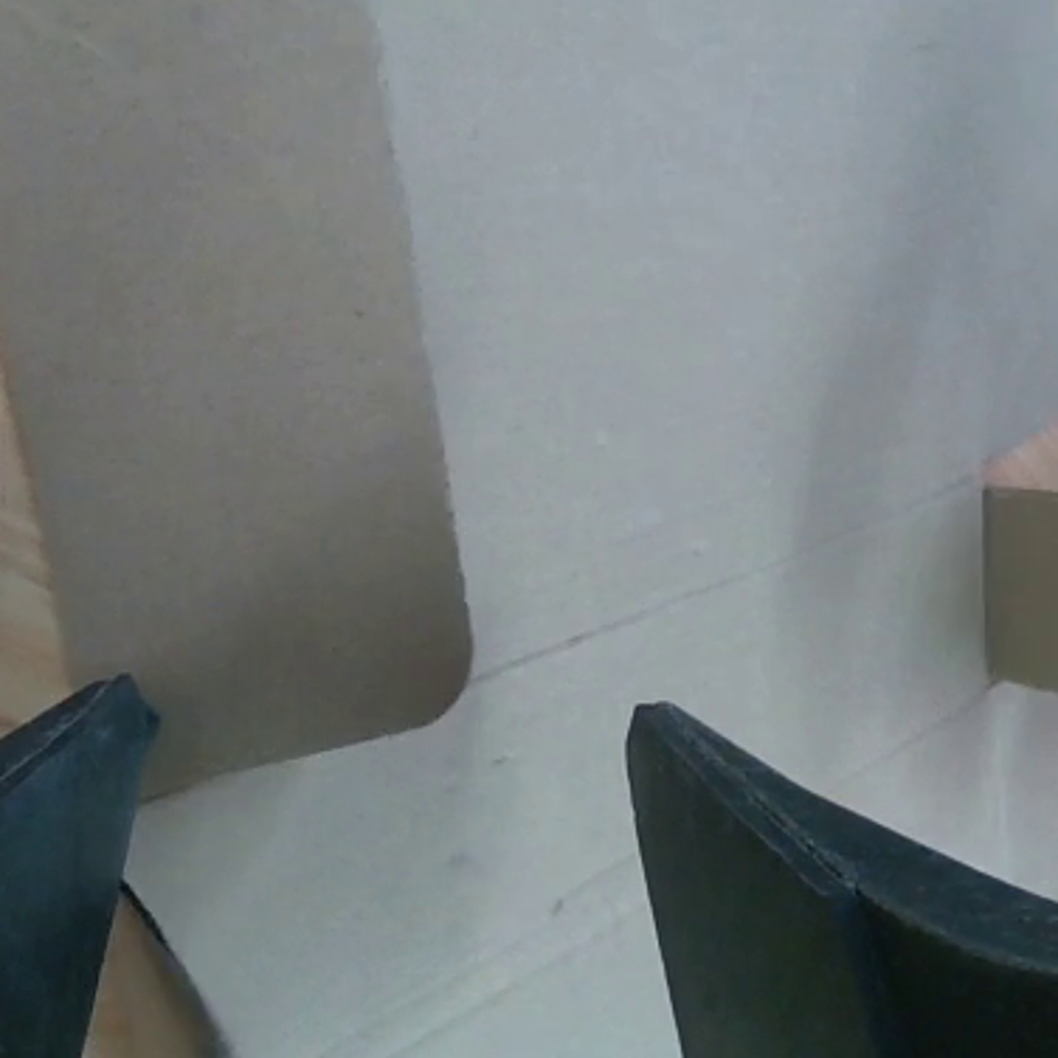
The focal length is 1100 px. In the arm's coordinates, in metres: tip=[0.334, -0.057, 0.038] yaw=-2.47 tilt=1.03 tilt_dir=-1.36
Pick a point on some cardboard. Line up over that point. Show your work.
Cardboard: pixel (161, 60)
Going straight down, the gripper lands at: (285, 697)
Offset right in the image ≈ -0.024 m
Offset up in the image ≈ 0.091 m
Image right, in the arm's axes = (cos(yaw), sin(yaw)) = (cos(-2.47), sin(-2.47)) = (-0.783, -0.622)
Image up, in the arm's axes = (-sin(yaw), cos(yaw)) = (0.622, -0.783)
Move = offset right × image right + offset up × image up = -0.024 × (-0.783, -0.622) + 0.091 × (0.622, -0.783) = (0.075, -0.056) m
New position = tip + move = (0.334, -0.057) + (0.075, -0.056) = (0.409, -0.113) m
Distance to move = √(0.075² + (-0.056)²) = 0.094 m
Lined up to begin with (within 0.02 m)? 0.094 ≥ 0.02, so no
